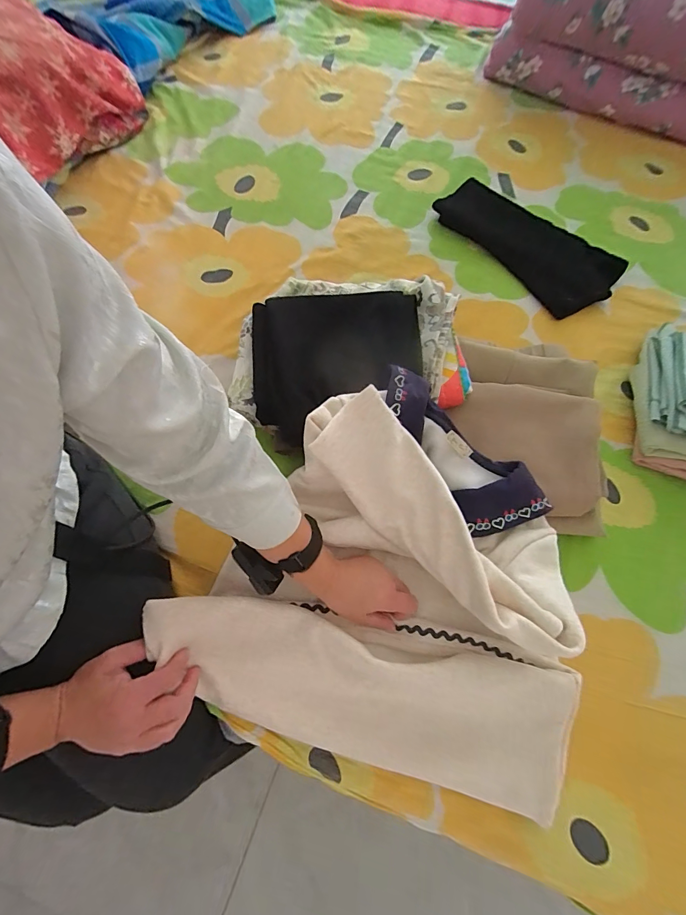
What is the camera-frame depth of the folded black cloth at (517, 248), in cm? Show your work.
Opposite edges: (433, 204), (608, 298)
Physical size parallel to the image plane: about 40.1 cm
Size in pixels = sqrt((608 - 433)^2 + (298 - 204)^2) = 199 px
Focal length: about 380 px
Distance from the camera = focal length * physical size / size in pixels = 380 * 40.1 / 199 = 76.6 cm
